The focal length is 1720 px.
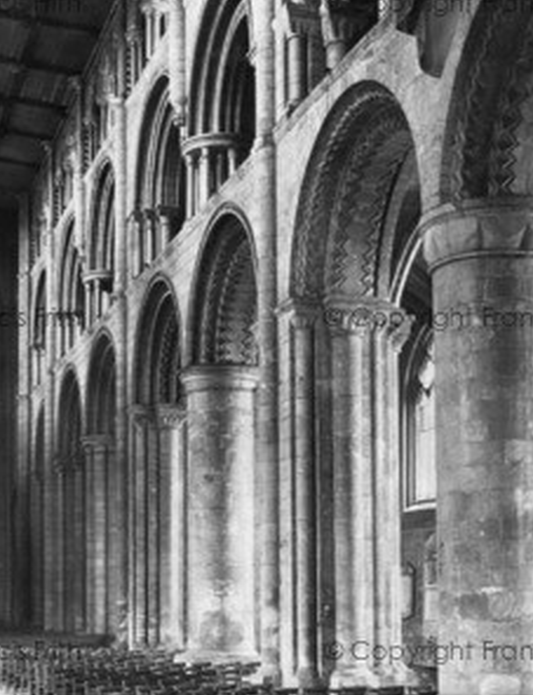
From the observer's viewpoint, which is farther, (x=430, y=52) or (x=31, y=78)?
(x=31, y=78)

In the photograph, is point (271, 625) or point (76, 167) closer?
point (271, 625)

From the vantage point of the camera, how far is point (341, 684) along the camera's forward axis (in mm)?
25682

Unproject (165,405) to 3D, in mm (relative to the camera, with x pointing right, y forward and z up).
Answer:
(-2277, 38867, -1295)

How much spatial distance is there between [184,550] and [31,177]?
73.3 ft

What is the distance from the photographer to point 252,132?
108ft

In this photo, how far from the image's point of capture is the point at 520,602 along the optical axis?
19.1 metres

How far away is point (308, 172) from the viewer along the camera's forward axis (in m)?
25.9

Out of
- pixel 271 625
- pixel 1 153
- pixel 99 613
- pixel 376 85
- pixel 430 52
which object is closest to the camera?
pixel 430 52

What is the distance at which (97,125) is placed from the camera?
149 feet

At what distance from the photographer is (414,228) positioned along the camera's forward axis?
96.2 feet

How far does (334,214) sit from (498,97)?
699 centimetres

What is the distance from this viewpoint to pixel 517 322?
19.5m

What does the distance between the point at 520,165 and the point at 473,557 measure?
14.6 ft

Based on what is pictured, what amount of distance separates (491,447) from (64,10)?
86.5 feet

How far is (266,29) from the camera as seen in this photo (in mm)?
28230

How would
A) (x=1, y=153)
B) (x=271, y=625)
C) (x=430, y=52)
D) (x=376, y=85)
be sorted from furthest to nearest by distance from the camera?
(x=1, y=153)
(x=271, y=625)
(x=376, y=85)
(x=430, y=52)

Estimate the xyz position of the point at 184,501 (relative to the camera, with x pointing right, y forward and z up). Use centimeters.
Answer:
(-183, 3844, -342)

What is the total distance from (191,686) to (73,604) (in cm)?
2628

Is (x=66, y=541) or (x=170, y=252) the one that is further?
(x=66, y=541)

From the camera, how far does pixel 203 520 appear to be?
33.2 meters

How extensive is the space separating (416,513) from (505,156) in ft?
73.0

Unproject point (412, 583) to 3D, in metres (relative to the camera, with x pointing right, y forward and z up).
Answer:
(3.43, 40.90, -5.57)
